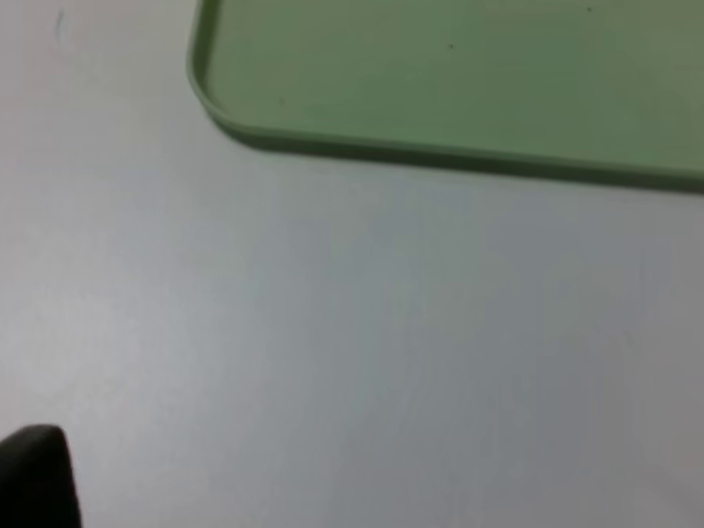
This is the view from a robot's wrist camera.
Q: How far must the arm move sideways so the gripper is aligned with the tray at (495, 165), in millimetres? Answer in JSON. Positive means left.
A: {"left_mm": -39}
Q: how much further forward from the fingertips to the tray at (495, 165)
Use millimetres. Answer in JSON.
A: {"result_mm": 262}
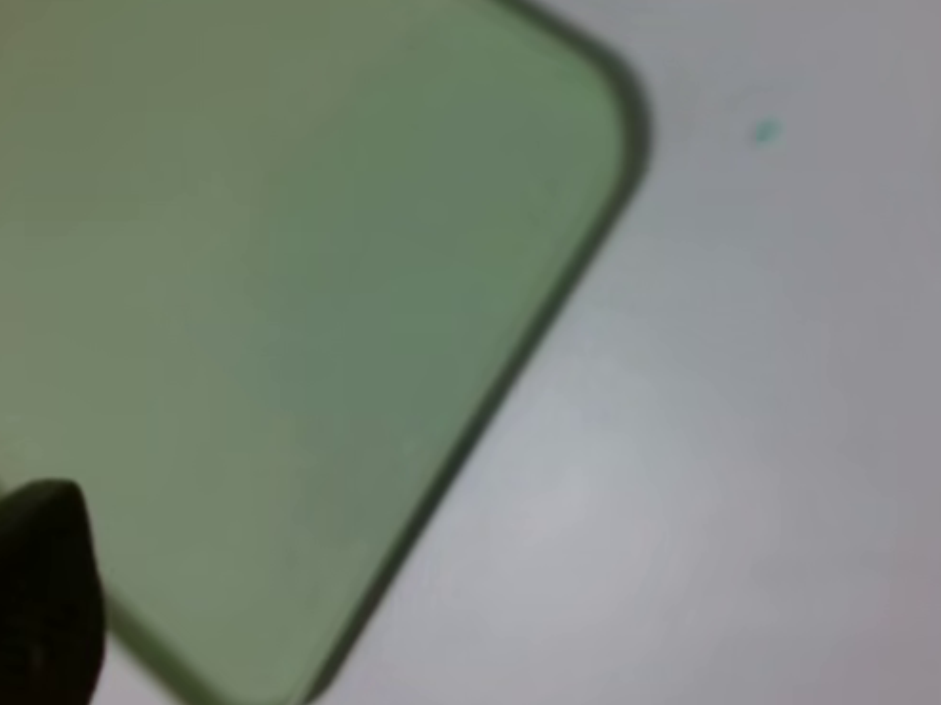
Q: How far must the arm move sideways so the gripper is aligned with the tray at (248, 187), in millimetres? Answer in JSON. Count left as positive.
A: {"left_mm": 102}
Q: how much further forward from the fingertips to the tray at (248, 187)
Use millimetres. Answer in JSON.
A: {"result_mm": 299}
